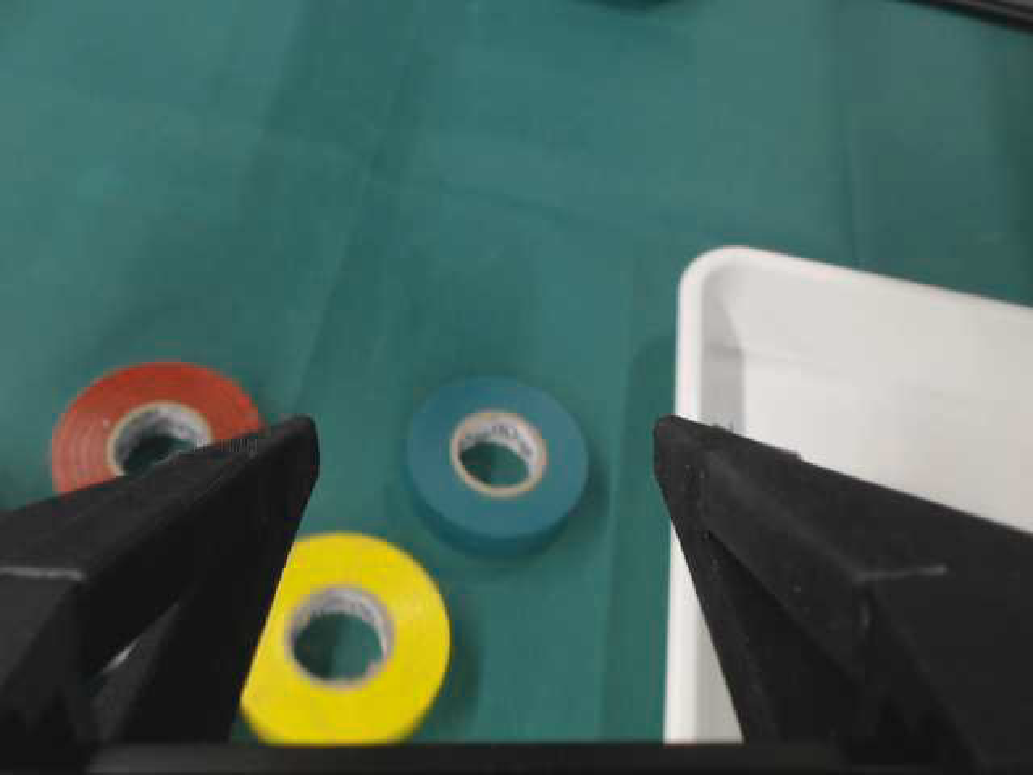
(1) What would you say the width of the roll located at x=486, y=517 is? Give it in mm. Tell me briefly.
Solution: Looks like 68 mm.
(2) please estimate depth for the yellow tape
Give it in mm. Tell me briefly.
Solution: 331 mm or so.
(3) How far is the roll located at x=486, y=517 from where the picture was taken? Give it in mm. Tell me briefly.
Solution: Approximately 381 mm.
